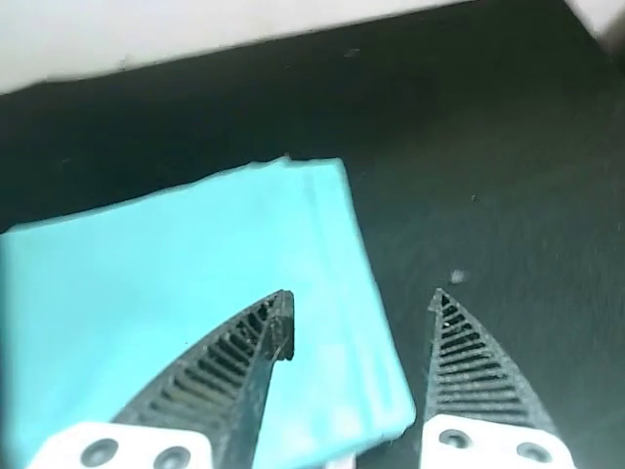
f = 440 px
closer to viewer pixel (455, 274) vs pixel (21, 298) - Pixel (21, 298).
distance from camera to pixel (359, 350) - 215 millimetres.
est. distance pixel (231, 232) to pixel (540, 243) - 179 millimetres.
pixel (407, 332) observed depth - 239 millimetres.
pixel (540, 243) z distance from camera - 261 millimetres.
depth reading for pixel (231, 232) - 232 millimetres.
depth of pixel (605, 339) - 242 millimetres.
